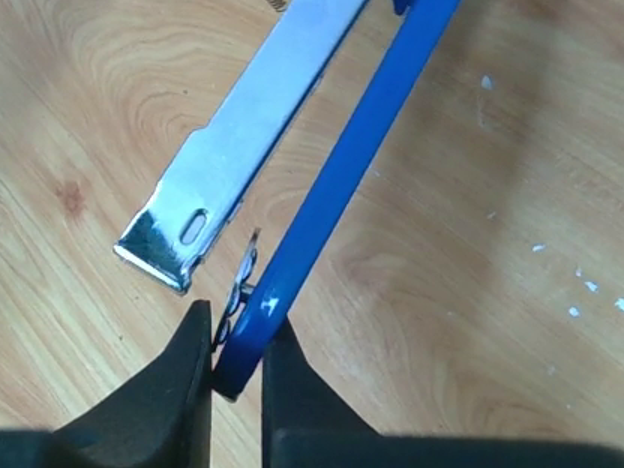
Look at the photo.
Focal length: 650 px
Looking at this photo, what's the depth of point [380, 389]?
approx. 18.8 cm
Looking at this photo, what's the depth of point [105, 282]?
approx. 24.0 cm
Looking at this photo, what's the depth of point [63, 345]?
approx. 24.7 cm
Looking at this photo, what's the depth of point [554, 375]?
approx. 16.7 cm
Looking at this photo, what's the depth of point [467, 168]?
approx. 18.2 cm
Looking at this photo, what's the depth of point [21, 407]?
approx. 25.5 cm
